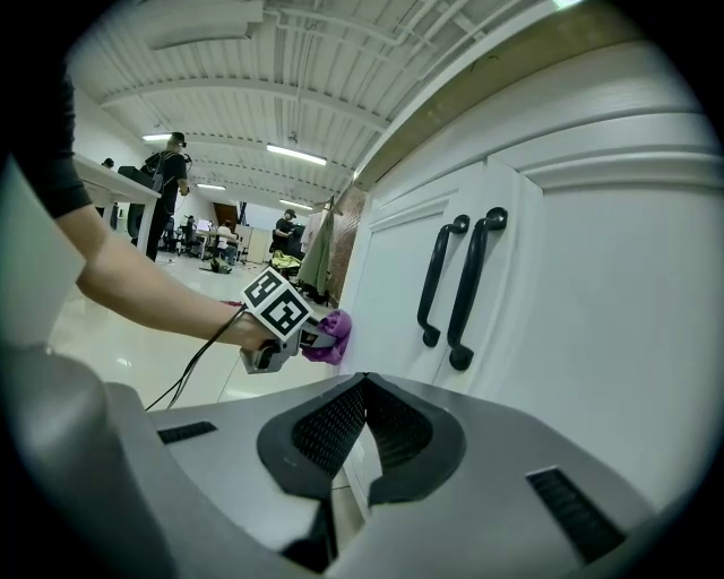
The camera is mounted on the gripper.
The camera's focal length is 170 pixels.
[request] What's the distance between the spot at (220, 238) and the spot at (266, 325) in cm?
[reply] 505
[request] i need the depth for the spot at (225, 366)
Measure in cm.
[reply] 60
[request] Is the gap between the camera and the spot at (309, 183) smaller than 300 centimetres?
[reply] no
[request] As seen in the photo, which lies farther from the camera: the spot at (220, 238) or the spot at (266, 325)?
[reply] spot at (220, 238)
[request] which of the spot at (350, 150) and the spot at (268, 223) does the camera see from farther away
[reply] spot at (268, 223)
